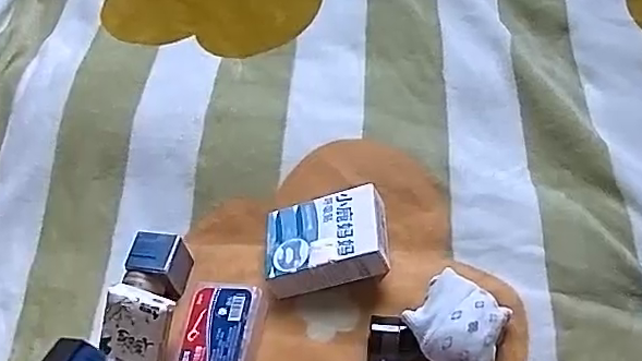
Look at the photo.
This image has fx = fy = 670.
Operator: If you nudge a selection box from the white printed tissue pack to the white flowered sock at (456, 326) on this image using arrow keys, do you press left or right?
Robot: right
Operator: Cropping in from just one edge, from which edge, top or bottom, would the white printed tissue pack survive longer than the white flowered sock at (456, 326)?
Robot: bottom
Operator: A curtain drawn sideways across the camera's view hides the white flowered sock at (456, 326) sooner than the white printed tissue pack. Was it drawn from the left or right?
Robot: right
